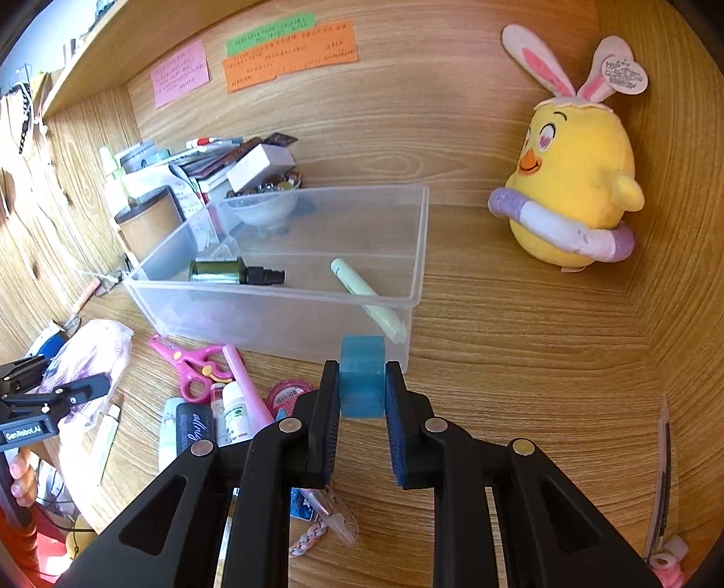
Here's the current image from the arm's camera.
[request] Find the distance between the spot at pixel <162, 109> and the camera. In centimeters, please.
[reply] 35.2 centimeters
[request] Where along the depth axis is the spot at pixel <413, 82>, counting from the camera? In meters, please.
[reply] 0.280 meters
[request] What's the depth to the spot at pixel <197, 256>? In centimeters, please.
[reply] 29.5 centimeters
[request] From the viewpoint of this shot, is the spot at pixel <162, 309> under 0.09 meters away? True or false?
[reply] false
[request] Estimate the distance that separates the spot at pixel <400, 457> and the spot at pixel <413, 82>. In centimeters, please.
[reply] 37.6 centimeters
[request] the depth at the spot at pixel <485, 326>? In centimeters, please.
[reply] 21.6 centimeters
